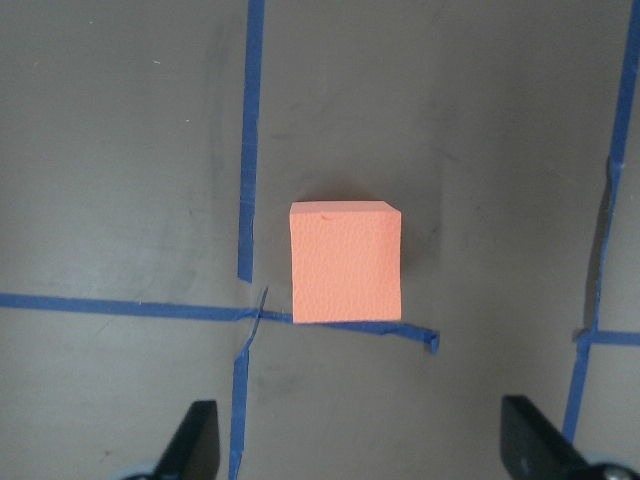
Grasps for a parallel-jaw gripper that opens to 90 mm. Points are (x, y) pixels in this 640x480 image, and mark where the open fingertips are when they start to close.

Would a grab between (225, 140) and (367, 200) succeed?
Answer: No

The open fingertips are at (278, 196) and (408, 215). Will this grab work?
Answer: Yes

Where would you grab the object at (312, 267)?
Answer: [[276, 258], [408, 253]]

